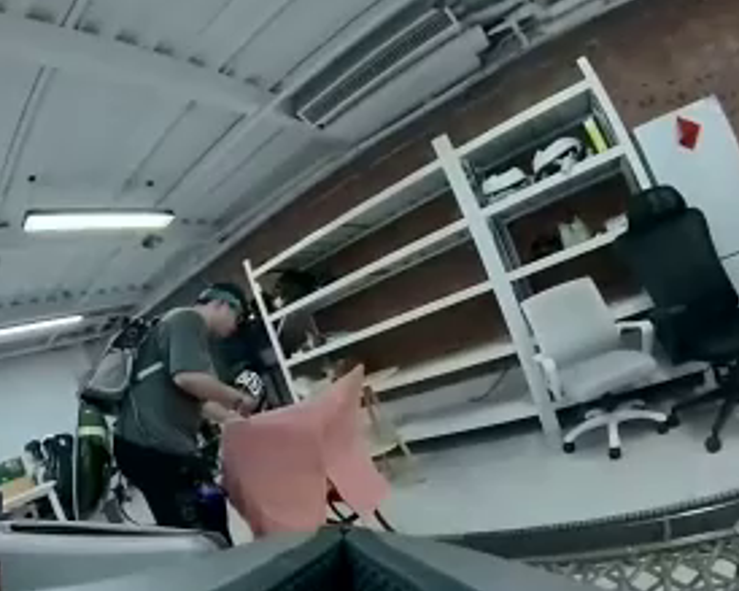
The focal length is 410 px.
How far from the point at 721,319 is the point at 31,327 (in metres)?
5.94

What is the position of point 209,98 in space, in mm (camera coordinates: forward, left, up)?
(2327, 984, 1248)

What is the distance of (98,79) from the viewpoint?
1962mm

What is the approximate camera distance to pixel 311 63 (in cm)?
264.4

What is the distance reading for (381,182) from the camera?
356.0cm

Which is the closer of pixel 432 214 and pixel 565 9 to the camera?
pixel 565 9

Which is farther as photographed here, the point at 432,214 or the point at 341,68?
the point at 432,214

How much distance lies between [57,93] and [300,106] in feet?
5.28

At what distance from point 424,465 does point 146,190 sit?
127.42 inches

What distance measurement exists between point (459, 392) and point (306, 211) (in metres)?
2.25

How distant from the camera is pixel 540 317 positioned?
226.5 cm

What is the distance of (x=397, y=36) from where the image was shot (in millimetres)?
2412

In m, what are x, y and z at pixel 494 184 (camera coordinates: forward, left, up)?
(2.521, -0.795, 0.705)

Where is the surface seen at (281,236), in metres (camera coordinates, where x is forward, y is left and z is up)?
(4.165, 0.906, 0.624)

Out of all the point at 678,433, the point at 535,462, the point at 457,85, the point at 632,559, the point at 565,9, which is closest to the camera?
the point at 632,559

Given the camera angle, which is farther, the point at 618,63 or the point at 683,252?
the point at 618,63

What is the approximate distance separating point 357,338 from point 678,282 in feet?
7.15

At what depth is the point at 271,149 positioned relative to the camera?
352.4 cm

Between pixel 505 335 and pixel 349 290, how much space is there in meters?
1.32

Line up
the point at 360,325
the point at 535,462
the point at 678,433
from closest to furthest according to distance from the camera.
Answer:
the point at 678,433
the point at 535,462
the point at 360,325

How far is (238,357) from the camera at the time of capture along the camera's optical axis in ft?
13.98

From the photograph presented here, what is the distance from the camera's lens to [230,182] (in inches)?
149.28

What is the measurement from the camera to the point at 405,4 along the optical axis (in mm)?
2296
